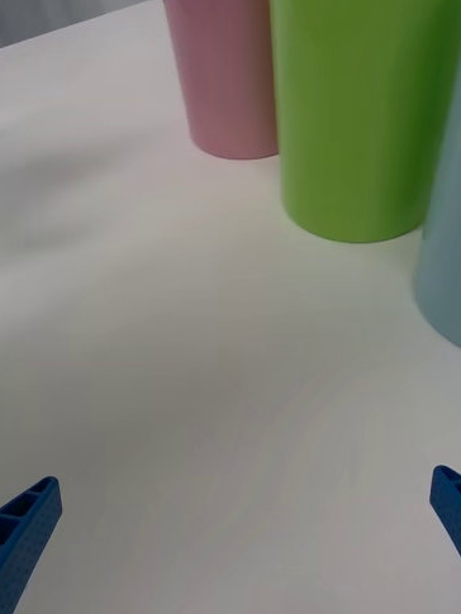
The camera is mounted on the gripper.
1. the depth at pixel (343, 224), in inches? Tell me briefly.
Roughly 17.6 inches.
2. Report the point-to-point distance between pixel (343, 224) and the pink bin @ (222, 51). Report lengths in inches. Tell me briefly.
I'd say 8.1 inches.
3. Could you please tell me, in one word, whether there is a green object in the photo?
Yes
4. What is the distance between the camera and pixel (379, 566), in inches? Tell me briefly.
The depth is 10.8 inches.
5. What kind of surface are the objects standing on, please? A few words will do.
A smooth, white surface
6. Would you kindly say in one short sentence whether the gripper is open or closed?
The gripper is open.
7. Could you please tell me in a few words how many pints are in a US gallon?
Eight pints
